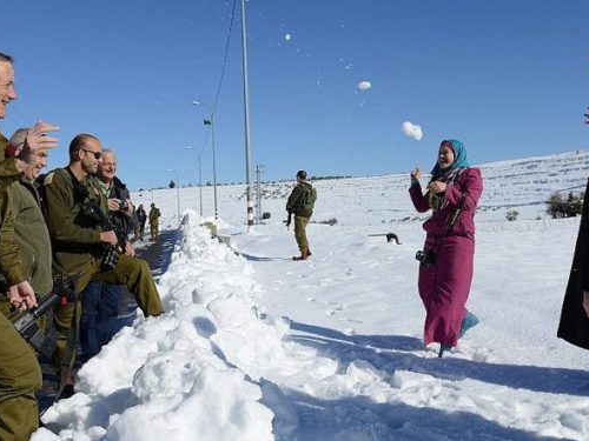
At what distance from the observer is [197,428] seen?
93.2 inches

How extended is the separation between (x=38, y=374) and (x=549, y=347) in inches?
150

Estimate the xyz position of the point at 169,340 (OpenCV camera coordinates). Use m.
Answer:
(-0.89, 0.85, 3.97)

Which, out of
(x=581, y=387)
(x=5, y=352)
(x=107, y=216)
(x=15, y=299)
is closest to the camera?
(x=5, y=352)

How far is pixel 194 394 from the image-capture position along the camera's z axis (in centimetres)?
250

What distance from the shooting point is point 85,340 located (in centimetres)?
483

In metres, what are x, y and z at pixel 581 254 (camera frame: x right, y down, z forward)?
(1.12, 0.13, 2.15)

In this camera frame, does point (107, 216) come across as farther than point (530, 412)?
Yes

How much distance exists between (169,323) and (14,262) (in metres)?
1.64

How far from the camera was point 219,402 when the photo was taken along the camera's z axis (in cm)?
243

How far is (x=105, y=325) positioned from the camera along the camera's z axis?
5.20 metres

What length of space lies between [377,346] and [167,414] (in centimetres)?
286

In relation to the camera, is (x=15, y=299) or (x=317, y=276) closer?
(x=15, y=299)

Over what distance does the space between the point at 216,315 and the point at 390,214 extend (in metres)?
35.1

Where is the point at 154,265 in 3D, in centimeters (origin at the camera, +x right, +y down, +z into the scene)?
(-318, 102, 1279)

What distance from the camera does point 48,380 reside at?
445 cm

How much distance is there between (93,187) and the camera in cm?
463

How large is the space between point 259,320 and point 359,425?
2442mm

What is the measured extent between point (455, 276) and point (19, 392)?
3292mm

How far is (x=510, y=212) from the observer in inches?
1171

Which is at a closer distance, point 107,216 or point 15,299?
point 15,299

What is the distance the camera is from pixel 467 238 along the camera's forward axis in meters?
4.71

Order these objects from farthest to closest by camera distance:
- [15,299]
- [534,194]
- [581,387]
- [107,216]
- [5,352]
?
[534,194] → [107,216] → [581,387] → [15,299] → [5,352]
